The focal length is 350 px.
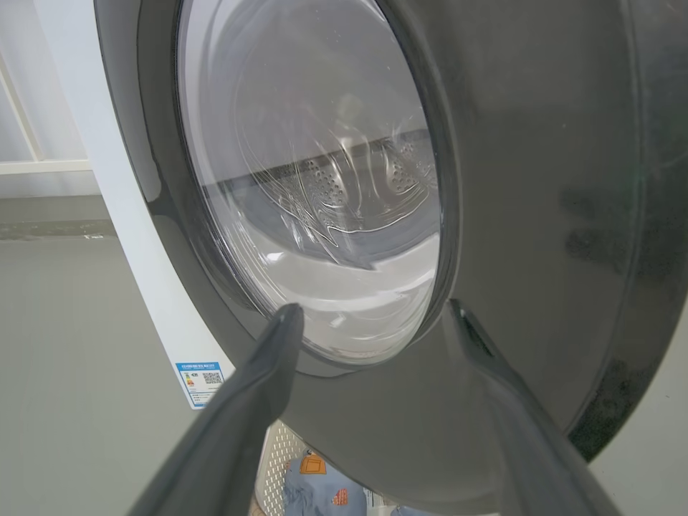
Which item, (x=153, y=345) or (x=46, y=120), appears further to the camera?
(x=46, y=120)

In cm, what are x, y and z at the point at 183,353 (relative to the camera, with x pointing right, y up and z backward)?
(-23.4, -14.2, -54.8)

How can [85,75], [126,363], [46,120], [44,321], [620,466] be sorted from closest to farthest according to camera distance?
[85,75] < [620,466] < [126,363] < [44,321] < [46,120]

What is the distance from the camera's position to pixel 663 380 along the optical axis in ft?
1.995

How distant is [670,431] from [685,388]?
131 mm

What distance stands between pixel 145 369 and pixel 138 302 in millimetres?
257

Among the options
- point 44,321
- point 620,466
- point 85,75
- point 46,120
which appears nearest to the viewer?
point 85,75

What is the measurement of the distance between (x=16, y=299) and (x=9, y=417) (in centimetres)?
45.4

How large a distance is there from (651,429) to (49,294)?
1.383 m

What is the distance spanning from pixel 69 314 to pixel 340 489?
2.671 feet

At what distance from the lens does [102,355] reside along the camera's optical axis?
777mm

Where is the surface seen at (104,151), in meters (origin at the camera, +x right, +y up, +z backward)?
(-0.258, 0.115, -0.400)

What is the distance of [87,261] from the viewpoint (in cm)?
114.1

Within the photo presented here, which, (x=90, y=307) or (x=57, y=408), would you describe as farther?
(x=90, y=307)

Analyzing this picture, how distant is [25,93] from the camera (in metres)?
1.147

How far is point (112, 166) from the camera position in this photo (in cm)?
40.8

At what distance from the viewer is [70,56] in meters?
0.356

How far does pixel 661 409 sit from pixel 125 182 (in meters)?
0.897

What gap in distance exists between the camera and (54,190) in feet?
4.612

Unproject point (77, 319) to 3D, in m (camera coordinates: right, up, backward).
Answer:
(-0.629, -0.147, -0.888)

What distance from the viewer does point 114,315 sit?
0.894 metres

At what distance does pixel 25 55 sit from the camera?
1.083m

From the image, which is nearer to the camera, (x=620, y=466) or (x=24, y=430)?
(x=620, y=466)
